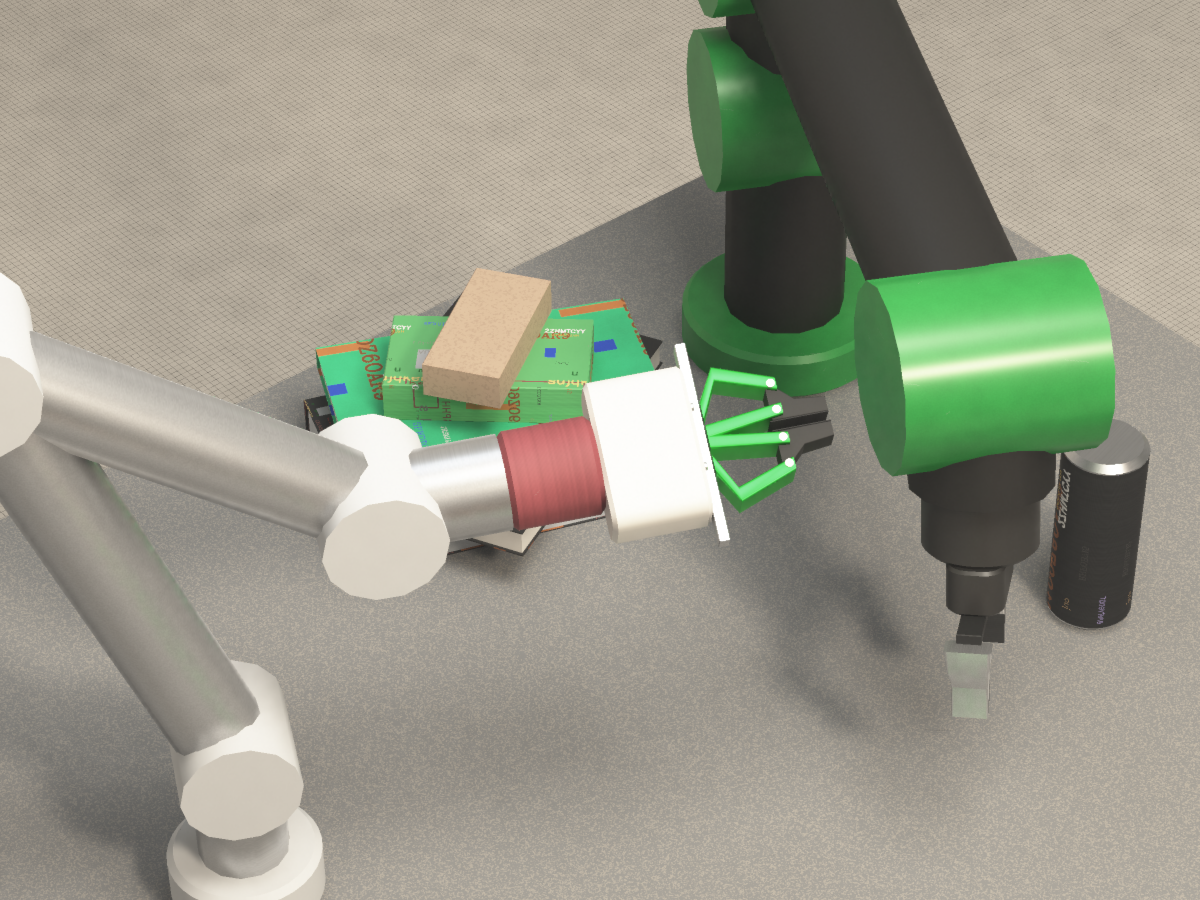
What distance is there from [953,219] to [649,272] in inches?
21.63

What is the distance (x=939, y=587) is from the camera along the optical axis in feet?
6.777

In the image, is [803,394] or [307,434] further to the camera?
[803,394]

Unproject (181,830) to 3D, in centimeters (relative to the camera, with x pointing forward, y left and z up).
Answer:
(186.0, 23.9, -21.7)

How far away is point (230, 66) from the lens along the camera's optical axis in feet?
13.789

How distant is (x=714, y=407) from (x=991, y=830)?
1.393 feet

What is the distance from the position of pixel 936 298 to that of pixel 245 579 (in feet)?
1.822

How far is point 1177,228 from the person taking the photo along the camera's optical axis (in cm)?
390.4

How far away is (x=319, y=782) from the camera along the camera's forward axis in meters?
1.938

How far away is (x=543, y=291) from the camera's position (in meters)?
2.107

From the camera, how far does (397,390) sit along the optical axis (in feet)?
6.817

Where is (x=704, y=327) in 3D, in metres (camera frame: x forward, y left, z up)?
(2.220, -0.071, 0.084)

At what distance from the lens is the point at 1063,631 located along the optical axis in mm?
2033

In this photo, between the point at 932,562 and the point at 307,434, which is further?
the point at 932,562

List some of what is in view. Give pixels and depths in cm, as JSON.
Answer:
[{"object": "can", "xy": [1098, 529], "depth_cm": 197.6}]

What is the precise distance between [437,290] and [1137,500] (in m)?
1.936

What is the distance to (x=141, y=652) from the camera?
5.608 ft

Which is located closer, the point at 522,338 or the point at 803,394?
the point at 522,338
